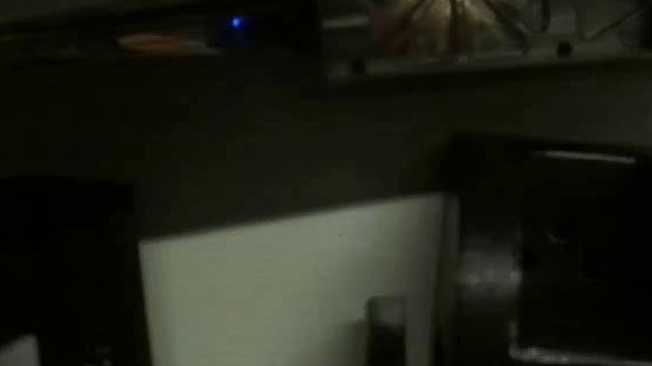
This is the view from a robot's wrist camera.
(1) What is the distance between pixel <200, 239> and pixel <208, 103>, measured point to point in inches?
Solution: 1.1 inches
(2) What distance separates pixel <34, 137> from the camera in inches?
Solution: 6.9 inches
(3) How far into the scene is pixel <297, 45>, counting from the camera in inches?
Solution: 6.3 inches
(4) What distance is pixel <263, 97> from the camera at in inches?
Solution: 6.7 inches
